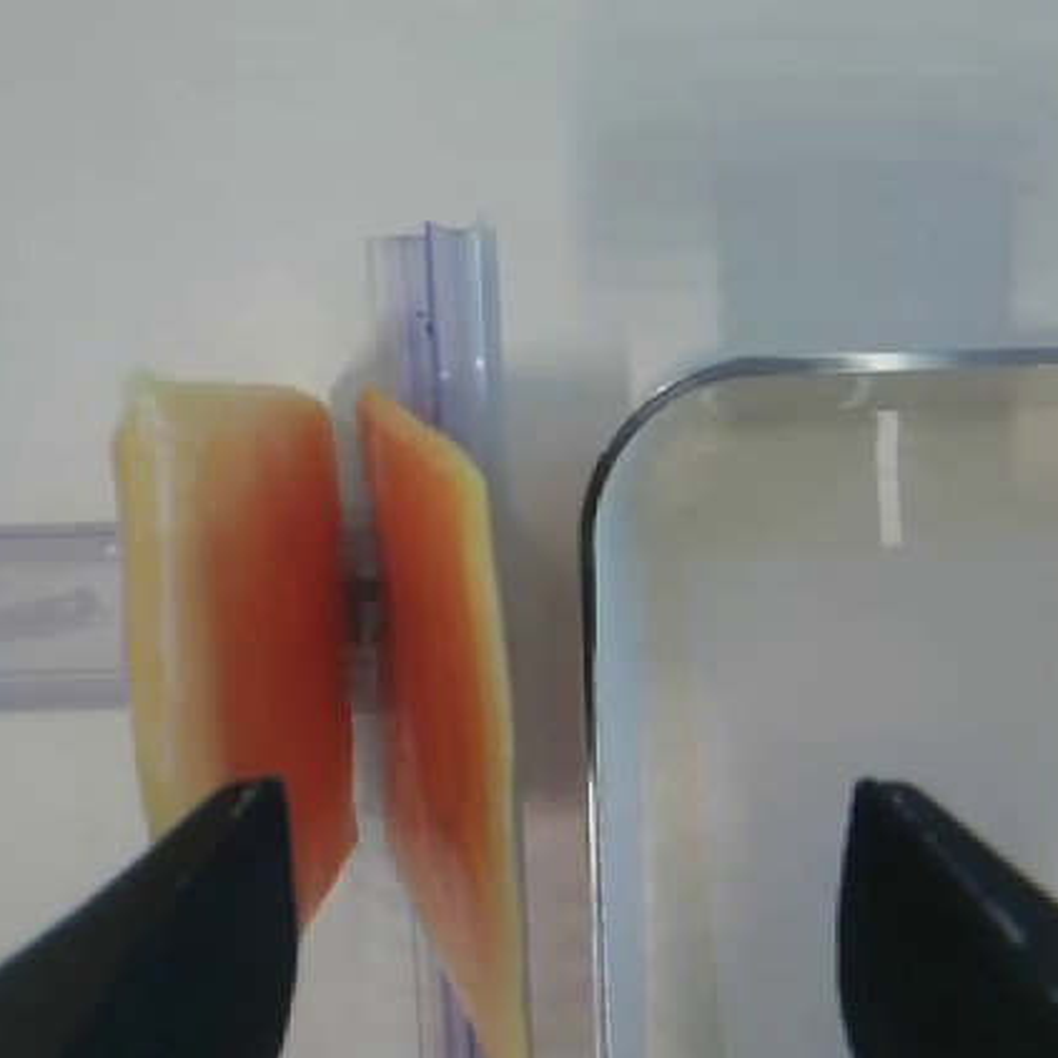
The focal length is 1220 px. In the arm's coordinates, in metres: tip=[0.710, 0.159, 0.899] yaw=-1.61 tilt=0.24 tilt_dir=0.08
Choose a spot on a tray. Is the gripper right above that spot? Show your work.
Tray: pixel (1044, 587)
Where the gripper would land: (576, 620)
Error right in the image: about 0.086 m
Error up in the image: about 0.006 m
Image right, in the arm's axes = (cos(yaw), sin(yaw)) = (cos(-1.61), sin(-1.61)) = (-0.039, -0.999)
Image up, in the arm's axes = (-sin(yaw), cos(yaw)) = (0.999, -0.039)
Move = error right * image right + error up * image up = 0.086 * (-0.039, -0.999) + 0.006 * (0.999, -0.039) = (0.003, -0.086) m
Goal = tip + move = (0.710, 0.159) + (0.003, -0.086) = (0.713, 0.073) m
Distance to move = sqrt(0.003^2 + (-0.086)^2) = 0.086 m
Lined up (within 0.02 m)? 0.086 >= 0.02, so no
